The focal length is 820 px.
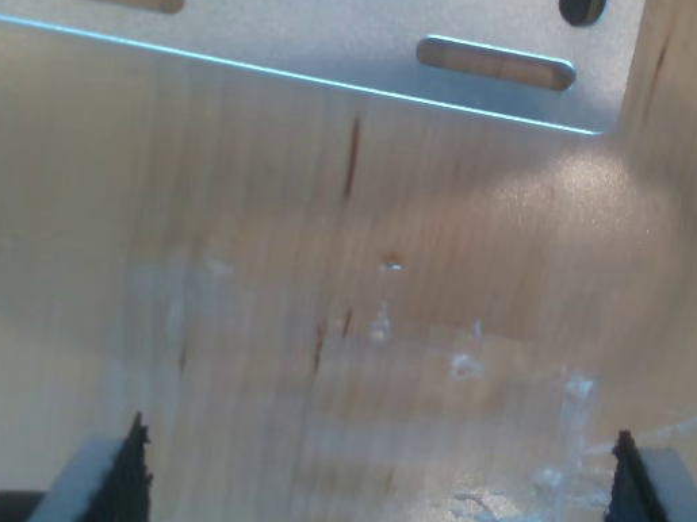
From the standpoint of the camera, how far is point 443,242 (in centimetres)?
17.2

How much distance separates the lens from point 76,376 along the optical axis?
0.584 feet

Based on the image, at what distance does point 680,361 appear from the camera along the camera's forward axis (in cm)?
17.5

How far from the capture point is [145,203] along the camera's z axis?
17.1 cm

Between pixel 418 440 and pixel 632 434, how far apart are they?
0.046 m

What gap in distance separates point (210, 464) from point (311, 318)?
0.039 meters

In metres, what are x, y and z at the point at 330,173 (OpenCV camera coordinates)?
(-0.004, -0.018, 0.169)

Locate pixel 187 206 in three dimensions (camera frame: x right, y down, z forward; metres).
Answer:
(-0.033, -0.011, 0.171)

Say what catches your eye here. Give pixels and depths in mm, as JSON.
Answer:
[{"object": "slotted metal bracket", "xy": [337, 8], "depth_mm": 160}]

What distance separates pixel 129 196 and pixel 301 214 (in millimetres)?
35

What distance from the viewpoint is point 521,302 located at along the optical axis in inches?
6.84

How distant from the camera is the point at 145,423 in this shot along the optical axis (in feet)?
0.588

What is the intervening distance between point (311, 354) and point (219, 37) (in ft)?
0.221

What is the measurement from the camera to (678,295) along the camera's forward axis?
6.81 inches

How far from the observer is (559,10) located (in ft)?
0.524
